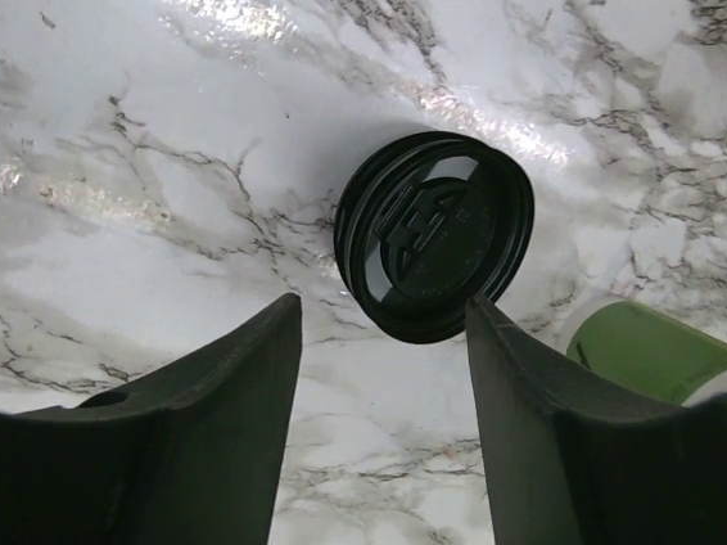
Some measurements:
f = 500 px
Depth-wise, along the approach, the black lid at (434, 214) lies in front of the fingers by 2.7 in.
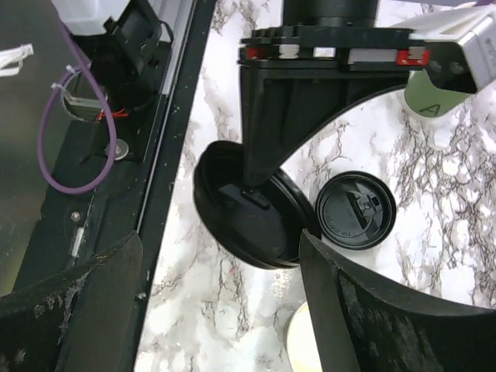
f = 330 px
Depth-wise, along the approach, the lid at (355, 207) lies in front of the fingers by 6.5 in.
